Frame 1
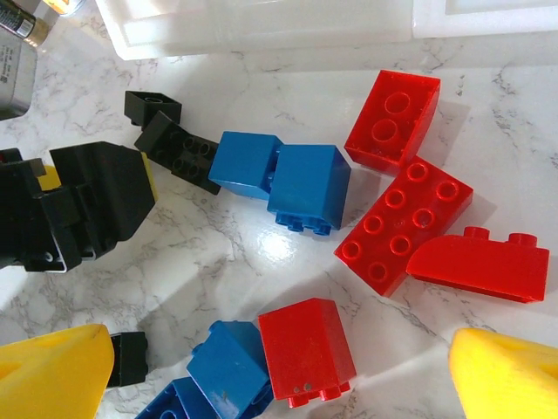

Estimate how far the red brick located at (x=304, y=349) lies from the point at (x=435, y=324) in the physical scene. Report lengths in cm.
Roughly 6.3 centimetres in a straight line.
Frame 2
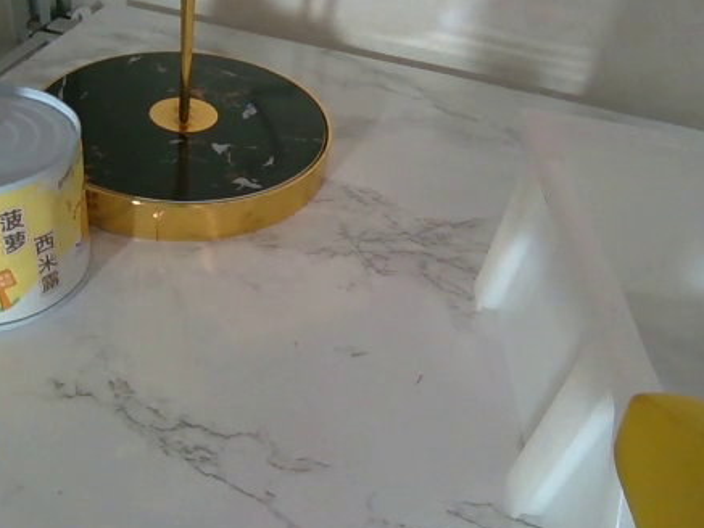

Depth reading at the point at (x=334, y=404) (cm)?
The depth is 23.0 centimetres.
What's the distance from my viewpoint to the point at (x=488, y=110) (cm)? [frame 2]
42.7 centimetres, roughly.
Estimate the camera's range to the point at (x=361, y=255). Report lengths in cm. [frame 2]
Roughly 29.3 centimetres.
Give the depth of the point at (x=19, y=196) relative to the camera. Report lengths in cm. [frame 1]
The depth is 17.0 centimetres.
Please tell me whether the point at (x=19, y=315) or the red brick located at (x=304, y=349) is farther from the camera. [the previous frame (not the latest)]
I'd go with the point at (x=19, y=315).
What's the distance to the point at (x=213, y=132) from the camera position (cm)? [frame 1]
The depth is 26.0 centimetres.
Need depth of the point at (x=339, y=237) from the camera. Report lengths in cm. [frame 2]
It's roughly 29.9 centimetres from the lens.
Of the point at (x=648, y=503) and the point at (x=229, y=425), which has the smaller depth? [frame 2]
The point at (x=648, y=503) is closer to the camera.
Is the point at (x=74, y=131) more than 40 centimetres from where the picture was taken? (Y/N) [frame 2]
N
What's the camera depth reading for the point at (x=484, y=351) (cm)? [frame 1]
It's roughly 7.9 centimetres from the lens.
